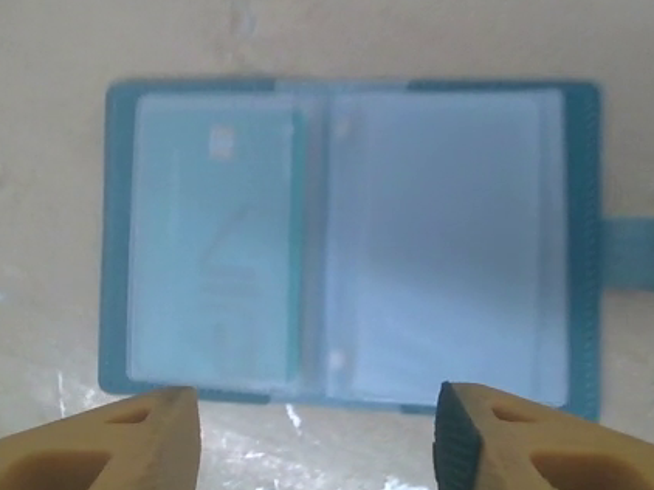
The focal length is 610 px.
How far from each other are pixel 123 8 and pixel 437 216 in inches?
5.12

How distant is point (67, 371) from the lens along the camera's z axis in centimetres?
21.3

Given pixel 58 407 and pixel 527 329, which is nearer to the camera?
pixel 527 329

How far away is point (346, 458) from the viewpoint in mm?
201

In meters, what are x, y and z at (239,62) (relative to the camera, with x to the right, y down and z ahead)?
(-0.030, -0.062, 0.202)

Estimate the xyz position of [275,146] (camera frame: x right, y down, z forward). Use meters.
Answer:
(-0.017, -0.032, 0.196)

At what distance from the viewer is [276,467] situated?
0.20 m

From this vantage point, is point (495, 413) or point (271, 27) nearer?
point (495, 413)

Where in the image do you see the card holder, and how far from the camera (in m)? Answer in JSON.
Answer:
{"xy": [344, 244], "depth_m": 0.193}

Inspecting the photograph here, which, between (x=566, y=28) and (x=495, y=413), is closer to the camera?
(x=495, y=413)

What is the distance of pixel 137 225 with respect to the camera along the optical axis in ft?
0.66

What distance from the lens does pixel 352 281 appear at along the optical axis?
0.19 metres

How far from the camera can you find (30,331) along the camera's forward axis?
215 mm

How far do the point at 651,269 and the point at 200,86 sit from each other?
152mm

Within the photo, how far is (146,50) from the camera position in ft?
0.68

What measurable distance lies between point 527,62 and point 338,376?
11.5cm

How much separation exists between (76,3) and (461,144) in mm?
143

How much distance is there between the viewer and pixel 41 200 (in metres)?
0.21
